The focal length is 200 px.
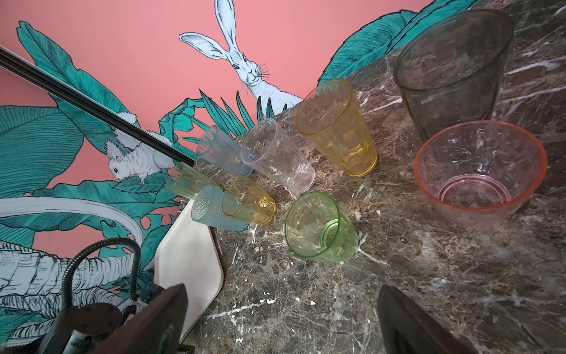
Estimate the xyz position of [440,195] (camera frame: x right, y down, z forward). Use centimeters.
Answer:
(20.4, 1.5, 25.3)

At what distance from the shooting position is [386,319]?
0.276 ft

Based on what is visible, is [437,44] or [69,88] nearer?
[437,44]

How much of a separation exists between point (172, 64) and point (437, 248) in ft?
2.212

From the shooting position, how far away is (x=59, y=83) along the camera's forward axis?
2.066 ft

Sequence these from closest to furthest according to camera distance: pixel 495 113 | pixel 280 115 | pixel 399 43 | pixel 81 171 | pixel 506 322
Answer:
pixel 506 322, pixel 495 113, pixel 399 43, pixel 280 115, pixel 81 171

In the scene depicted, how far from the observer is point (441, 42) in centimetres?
20.4

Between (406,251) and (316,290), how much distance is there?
13.9cm

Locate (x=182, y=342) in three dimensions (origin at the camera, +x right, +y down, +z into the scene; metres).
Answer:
(-0.226, 0.343, 0.456)

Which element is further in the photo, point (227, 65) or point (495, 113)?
point (227, 65)

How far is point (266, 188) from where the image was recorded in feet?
1.614

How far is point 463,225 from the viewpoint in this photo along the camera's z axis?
22.3 centimetres

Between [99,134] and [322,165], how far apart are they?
78.8 centimetres

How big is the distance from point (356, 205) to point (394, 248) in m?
0.081

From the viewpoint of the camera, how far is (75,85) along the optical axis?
648 mm

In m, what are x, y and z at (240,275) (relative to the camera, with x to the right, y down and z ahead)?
(-0.086, 0.185, 0.425)

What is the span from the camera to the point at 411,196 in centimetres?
27.9

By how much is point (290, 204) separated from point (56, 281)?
2.304 ft

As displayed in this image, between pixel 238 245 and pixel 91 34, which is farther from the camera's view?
pixel 91 34

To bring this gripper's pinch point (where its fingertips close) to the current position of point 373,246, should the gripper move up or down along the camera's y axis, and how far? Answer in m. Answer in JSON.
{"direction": "down", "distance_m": 0.035}

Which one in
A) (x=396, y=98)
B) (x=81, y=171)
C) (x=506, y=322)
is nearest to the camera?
(x=506, y=322)

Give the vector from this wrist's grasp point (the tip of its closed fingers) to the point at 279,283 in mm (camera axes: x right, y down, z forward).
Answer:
(0, 117, 259)

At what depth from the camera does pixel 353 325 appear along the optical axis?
258mm

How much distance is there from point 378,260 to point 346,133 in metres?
0.167

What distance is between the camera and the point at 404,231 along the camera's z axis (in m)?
0.266

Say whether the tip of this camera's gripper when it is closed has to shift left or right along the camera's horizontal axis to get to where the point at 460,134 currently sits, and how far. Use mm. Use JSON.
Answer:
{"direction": "right", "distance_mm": 180}

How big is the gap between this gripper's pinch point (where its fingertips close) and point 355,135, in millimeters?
224
